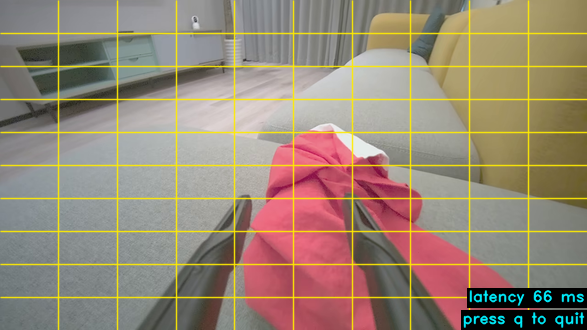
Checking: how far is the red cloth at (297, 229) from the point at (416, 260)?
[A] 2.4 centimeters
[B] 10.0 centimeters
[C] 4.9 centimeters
[B] 10.0 centimeters
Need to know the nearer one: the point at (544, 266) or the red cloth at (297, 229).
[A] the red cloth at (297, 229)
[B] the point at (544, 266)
[A] the red cloth at (297, 229)
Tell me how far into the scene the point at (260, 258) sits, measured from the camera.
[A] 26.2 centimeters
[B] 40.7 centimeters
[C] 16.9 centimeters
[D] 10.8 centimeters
[C] 16.9 centimeters
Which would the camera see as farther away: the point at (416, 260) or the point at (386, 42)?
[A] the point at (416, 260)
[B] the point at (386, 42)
[B] the point at (386, 42)
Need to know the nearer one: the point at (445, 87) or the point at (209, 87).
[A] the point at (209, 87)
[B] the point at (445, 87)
[B] the point at (445, 87)
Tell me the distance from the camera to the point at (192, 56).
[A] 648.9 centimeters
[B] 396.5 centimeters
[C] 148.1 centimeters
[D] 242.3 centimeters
[D] 242.3 centimeters
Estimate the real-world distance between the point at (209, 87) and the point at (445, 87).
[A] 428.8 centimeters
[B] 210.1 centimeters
[B] 210.1 centimeters
